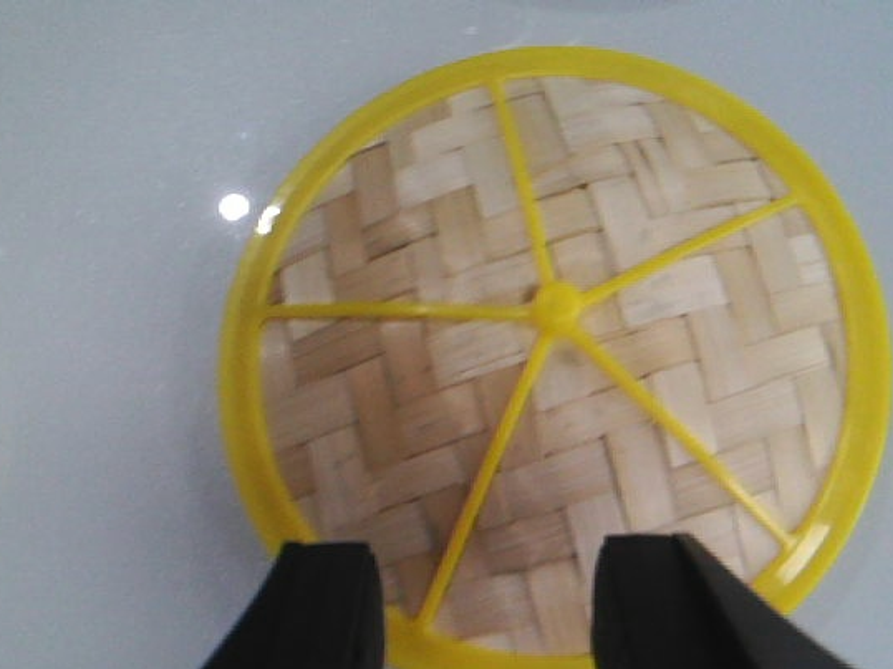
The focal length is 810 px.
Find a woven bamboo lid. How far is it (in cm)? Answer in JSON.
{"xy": [547, 327], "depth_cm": 24.4}
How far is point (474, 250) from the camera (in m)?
0.258
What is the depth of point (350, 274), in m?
0.265
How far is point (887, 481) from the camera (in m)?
0.274
